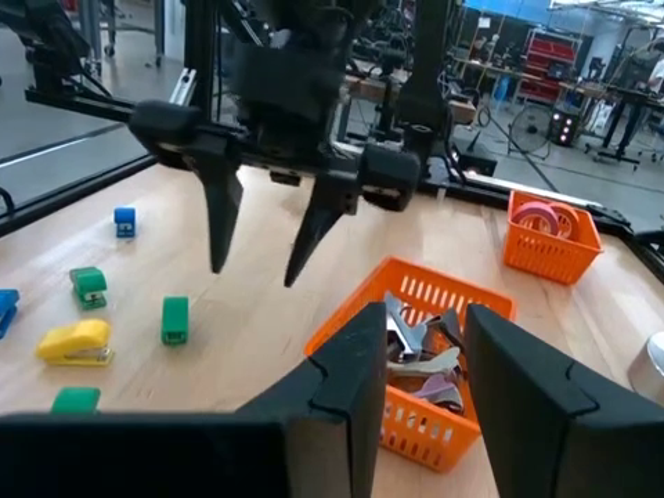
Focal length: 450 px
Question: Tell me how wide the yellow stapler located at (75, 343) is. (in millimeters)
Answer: 26 millimeters

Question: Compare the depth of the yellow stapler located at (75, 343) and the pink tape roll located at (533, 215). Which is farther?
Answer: The pink tape roll, by depth.

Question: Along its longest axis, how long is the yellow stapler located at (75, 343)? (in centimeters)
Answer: Probably 3.9 centimeters.

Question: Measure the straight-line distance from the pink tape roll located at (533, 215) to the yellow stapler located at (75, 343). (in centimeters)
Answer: It comes to 50.6 centimeters.

